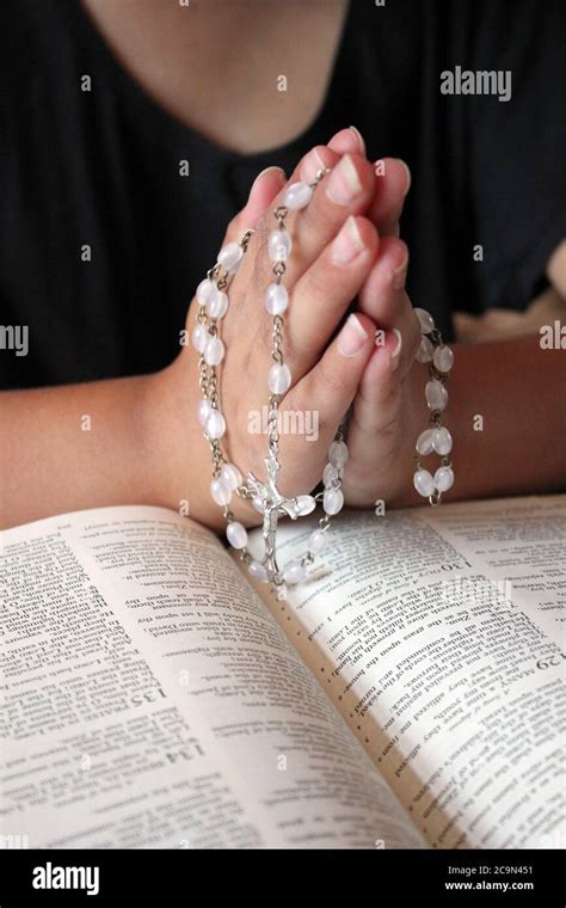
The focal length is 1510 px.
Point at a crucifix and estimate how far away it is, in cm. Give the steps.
Position in the image: (275, 509)
Opposite edges: (271, 451), (274, 578)
Apparent span = sqrt((274 - 271)^2 + (578 - 451)^2) = 127 px
Actual span ≈ 4.3 cm
Distance = focal length * actual span / apparent span = 1510 * 4.3 / 127 = 51.1 cm
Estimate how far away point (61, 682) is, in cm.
43.6
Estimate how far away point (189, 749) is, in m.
0.408
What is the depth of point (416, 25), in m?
0.696
